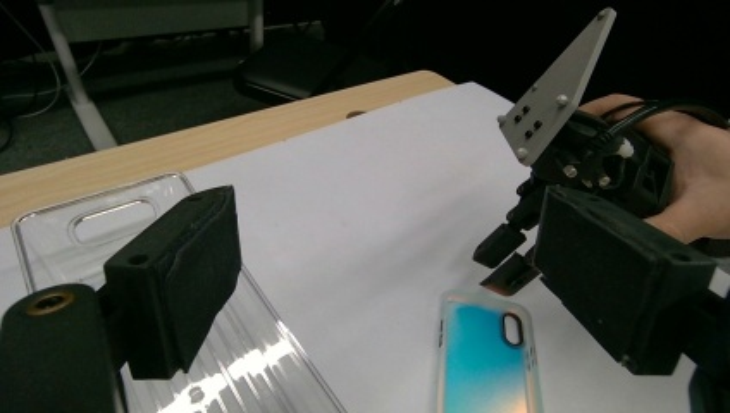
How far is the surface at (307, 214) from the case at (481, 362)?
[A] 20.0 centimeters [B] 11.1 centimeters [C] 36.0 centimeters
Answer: A
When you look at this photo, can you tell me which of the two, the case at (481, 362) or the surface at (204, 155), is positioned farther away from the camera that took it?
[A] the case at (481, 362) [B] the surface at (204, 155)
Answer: B
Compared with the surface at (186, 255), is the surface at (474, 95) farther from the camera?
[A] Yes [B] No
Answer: A
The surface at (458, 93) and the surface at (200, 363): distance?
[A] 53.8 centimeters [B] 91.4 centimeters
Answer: A
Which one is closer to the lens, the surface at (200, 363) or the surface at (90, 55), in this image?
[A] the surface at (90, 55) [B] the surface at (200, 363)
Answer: B
